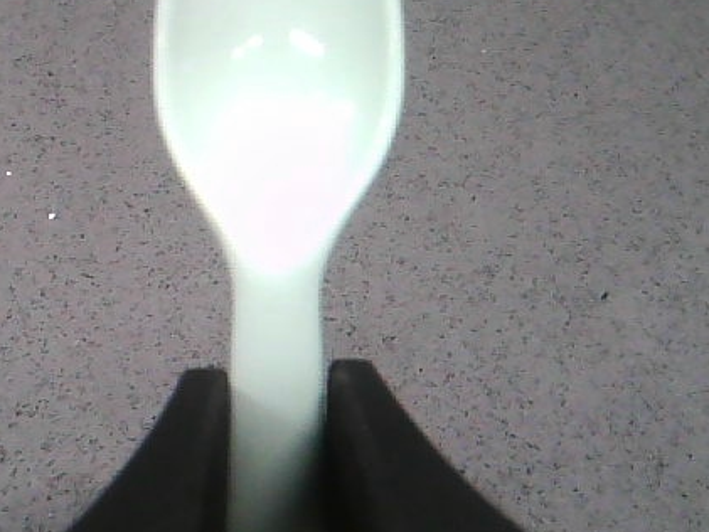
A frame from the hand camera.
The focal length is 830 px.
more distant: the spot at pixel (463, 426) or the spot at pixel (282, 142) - the spot at pixel (463, 426)
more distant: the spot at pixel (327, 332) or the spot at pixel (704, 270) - the spot at pixel (704, 270)
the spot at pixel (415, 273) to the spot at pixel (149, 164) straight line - 16.4 centimeters
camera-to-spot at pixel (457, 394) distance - 43.2 centimeters
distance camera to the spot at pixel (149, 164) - 46.5 centimeters
